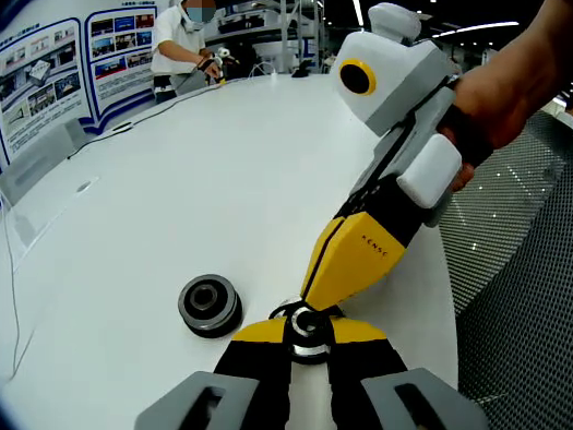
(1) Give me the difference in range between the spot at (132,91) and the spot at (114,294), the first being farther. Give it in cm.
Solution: 160.6
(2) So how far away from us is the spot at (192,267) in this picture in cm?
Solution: 18.3
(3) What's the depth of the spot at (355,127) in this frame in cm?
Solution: 42.6
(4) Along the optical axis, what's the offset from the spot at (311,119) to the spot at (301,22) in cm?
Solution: 193.9
